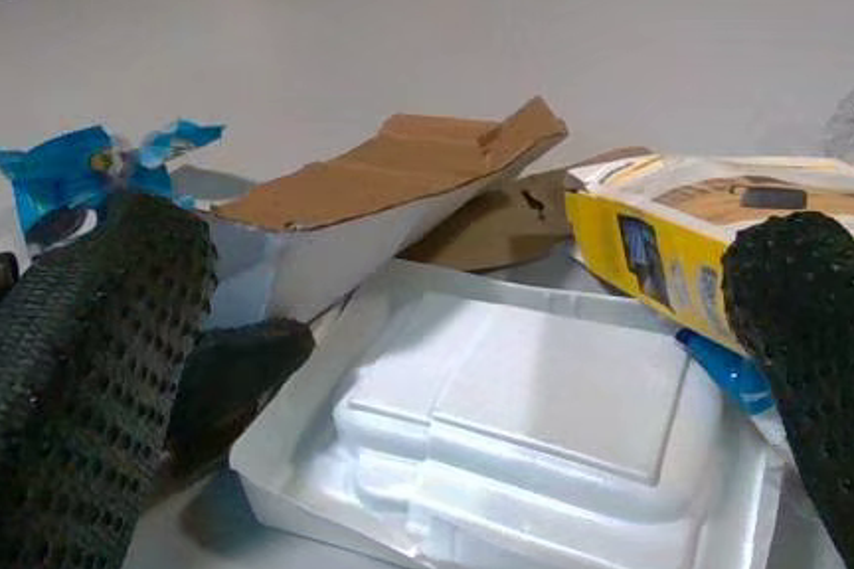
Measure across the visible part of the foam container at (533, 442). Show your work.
Physical size ≈ 13.8 cm
Edge pixels: (309, 363), (773, 527)
Size in pixels = √((773 − 309)² + (527 − 363)²) = 492 px
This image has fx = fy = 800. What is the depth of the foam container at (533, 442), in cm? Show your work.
Distance from the camera = focal length × physical size ÷ size in pixels = 800 × 13.8 ÷ 492 = 22.4 cm
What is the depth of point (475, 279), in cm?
27.8
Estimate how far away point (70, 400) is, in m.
0.064
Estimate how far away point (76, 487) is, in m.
0.065
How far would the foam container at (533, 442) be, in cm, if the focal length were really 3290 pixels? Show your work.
Distance from the camera = focal length × physical size ÷ size in pixels = 3290 × 13.8 ÷ 492 = 92.3 cm
